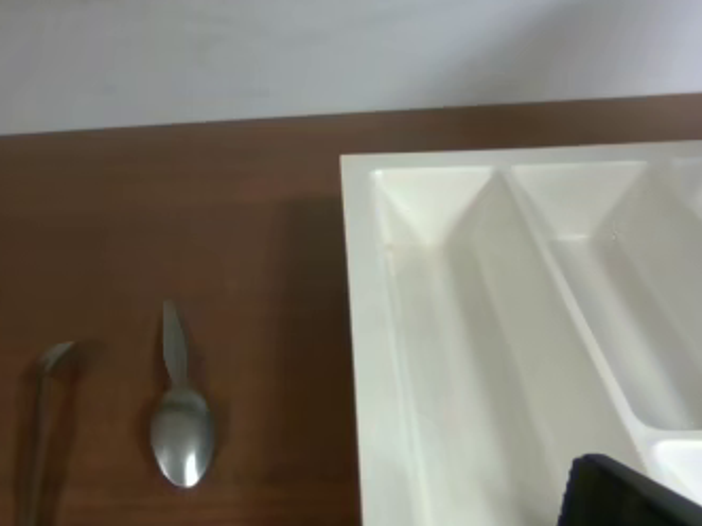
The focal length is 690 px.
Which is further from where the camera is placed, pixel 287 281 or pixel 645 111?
pixel 645 111

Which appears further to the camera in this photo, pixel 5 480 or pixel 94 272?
pixel 94 272

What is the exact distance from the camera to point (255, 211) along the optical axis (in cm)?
46.4

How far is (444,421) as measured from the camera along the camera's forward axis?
12.48 inches

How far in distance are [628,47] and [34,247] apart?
1.593 feet

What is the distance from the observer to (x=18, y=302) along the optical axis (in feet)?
1.249

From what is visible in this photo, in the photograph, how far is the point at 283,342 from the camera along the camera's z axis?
1.167ft

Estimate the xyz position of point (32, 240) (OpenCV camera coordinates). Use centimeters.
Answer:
(-21.3, -1.5, 43.5)

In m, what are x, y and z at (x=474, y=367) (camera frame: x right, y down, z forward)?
(0.057, 0.050, 0.345)

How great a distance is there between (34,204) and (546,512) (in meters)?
0.388

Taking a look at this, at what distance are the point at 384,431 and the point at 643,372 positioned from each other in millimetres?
159

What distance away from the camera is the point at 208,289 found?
39.2 centimetres

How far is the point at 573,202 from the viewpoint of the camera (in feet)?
1.385

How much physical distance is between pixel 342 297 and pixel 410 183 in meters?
0.082

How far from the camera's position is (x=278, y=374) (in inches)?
13.25

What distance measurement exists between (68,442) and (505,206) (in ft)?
0.863

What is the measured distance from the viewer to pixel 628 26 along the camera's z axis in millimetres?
580

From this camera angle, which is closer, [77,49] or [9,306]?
[9,306]

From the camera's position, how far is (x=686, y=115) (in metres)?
0.573

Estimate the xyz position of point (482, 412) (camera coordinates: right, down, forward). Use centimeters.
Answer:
(5.7, 6.7, 32.1)

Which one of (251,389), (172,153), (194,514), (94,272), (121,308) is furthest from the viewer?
(172,153)

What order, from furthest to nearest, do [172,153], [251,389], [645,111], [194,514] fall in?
[645,111] > [172,153] > [251,389] > [194,514]

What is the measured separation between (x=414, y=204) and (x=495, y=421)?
148 millimetres
